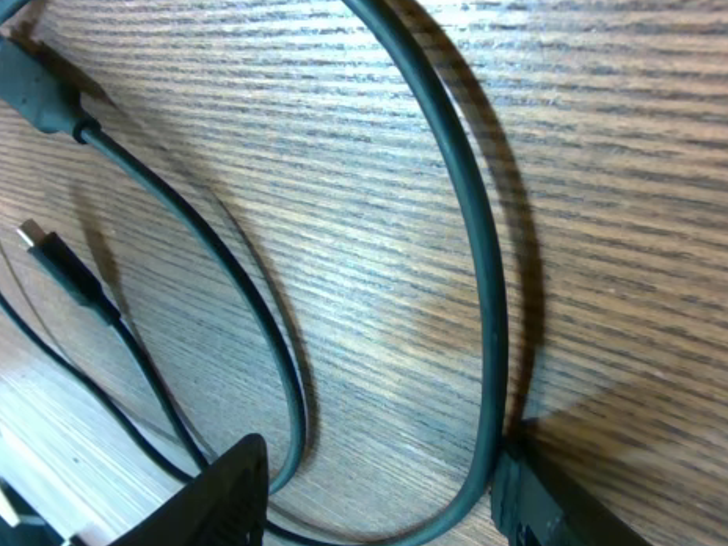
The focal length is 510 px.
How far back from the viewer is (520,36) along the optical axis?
0.063 m

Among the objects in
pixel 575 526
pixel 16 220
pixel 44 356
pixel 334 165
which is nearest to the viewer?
pixel 575 526

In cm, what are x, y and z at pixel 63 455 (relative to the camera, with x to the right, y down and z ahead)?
(-19.9, 12.2, 34.6)

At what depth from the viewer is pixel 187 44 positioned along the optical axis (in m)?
0.101

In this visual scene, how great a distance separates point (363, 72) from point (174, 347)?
0.118 metres

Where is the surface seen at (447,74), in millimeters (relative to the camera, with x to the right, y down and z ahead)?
(12, -28, 71)

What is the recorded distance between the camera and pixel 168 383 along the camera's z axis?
0.182 m

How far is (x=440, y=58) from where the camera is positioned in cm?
7.1

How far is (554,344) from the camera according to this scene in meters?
0.080

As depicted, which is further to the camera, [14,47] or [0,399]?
[0,399]

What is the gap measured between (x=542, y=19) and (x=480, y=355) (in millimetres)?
54

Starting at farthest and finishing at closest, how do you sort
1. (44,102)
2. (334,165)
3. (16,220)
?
(16,220)
(44,102)
(334,165)

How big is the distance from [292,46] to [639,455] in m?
0.088

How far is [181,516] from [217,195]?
0.236 ft

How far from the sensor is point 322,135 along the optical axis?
0.090 m

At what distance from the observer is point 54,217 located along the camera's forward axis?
0.585ft

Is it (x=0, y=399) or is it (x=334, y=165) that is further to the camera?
(x=0, y=399)

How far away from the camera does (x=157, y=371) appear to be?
0.183 m

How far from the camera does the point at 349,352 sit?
0.369 ft

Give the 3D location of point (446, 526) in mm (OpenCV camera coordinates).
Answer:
(18, 56, 111)

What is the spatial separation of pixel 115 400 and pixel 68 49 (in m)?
0.153

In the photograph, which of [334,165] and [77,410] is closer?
[334,165]

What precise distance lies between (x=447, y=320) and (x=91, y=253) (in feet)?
0.439
